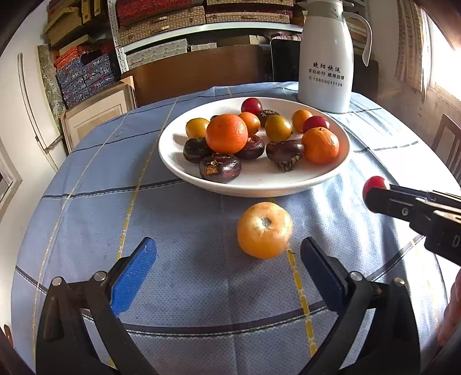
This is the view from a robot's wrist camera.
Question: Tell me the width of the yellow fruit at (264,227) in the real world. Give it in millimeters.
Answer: The breadth of the yellow fruit at (264,227) is about 40 millimeters.

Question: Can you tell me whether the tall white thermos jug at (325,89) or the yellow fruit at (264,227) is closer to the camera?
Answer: Comparing how far the tall white thermos jug at (325,89) and the yellow fruit at (264,227) are from the camera, the nearer is the yellow fruit.

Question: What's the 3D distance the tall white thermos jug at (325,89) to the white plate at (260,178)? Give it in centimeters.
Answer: The distance separating the tall white thermos jug at (325,89) and the white plate at (260,178) is roughly 30.2 centimeters.

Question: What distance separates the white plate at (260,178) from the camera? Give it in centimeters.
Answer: The white plate at (260,178) sits 18.5 centimeters from the camera.

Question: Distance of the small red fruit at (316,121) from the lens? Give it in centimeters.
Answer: The depth of the small red fruit at (316,121) is 20.1 centimeters.

